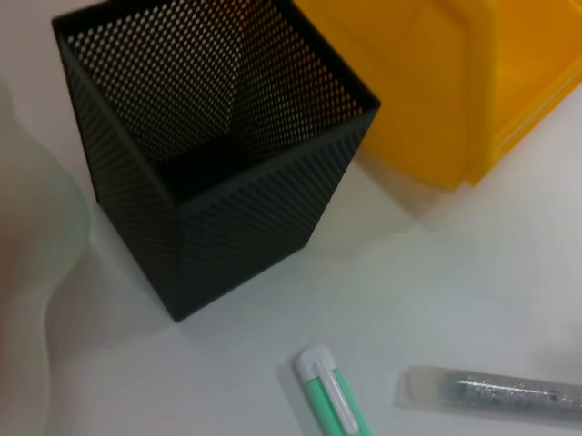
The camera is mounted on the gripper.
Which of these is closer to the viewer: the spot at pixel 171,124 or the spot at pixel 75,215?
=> spot at pixel 75,215
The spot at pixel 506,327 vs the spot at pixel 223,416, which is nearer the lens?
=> spot at pixel 223,416
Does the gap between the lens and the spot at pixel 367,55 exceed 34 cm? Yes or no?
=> no
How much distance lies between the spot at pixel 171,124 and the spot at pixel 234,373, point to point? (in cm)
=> 10.9
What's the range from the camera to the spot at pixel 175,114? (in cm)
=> 23.6
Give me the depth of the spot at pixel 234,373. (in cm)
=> 23.1
